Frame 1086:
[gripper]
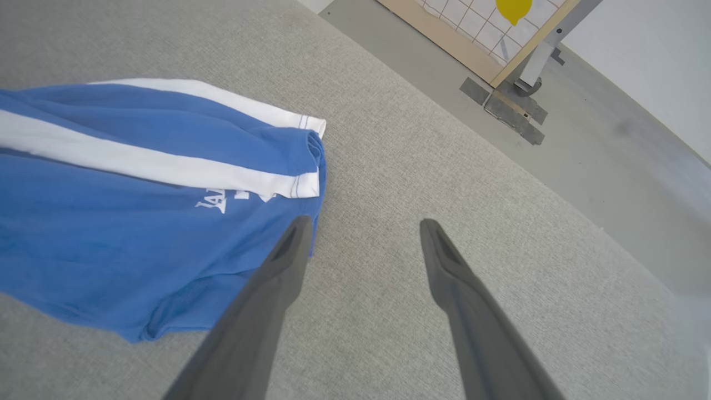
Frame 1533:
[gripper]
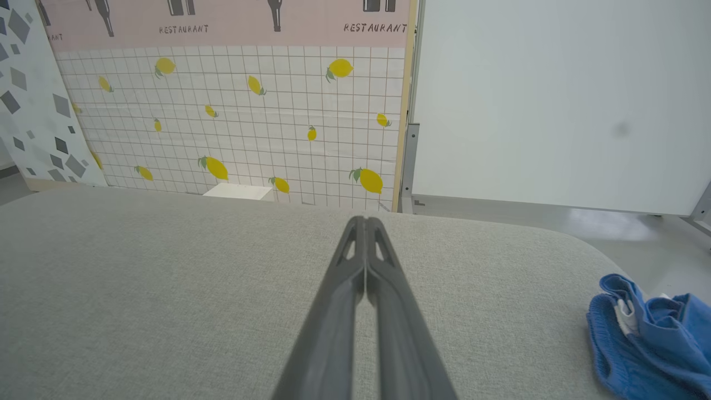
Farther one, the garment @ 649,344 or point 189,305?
point 189,305

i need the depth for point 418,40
about 33.8 inches

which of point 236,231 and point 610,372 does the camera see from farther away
point 236,231

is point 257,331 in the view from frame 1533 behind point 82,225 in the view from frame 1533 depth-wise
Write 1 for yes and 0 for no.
0

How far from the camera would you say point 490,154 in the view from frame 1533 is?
about 40.2 inches

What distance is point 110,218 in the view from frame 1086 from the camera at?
about 5.9 inches

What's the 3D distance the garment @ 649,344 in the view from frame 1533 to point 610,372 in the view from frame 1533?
about 1.4 inches

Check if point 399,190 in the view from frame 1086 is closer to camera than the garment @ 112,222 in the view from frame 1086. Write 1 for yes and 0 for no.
0

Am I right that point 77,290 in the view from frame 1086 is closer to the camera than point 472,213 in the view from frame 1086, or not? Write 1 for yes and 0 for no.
1

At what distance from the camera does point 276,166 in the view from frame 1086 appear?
about 7.1 inches

